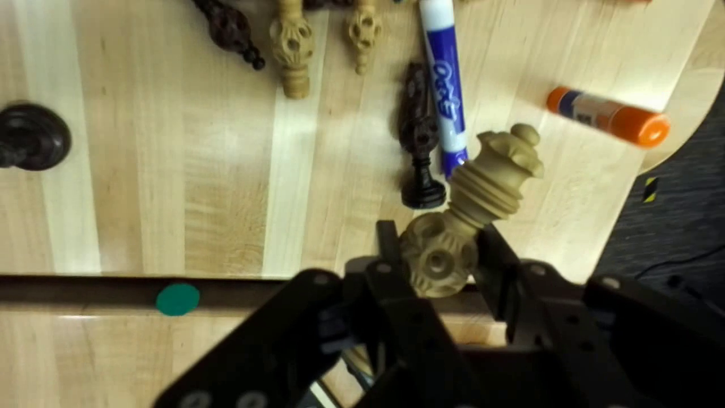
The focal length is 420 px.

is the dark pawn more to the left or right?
left
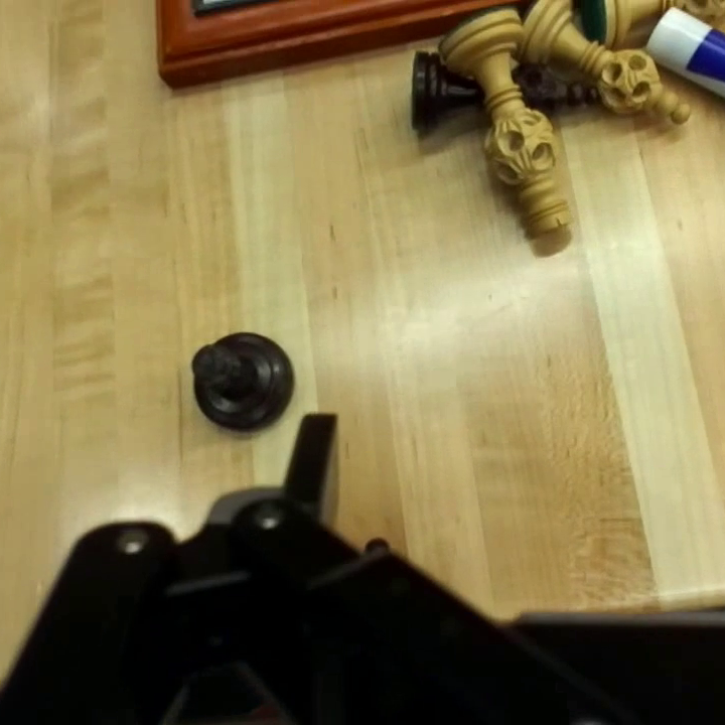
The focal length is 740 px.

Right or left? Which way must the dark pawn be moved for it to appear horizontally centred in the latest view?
right
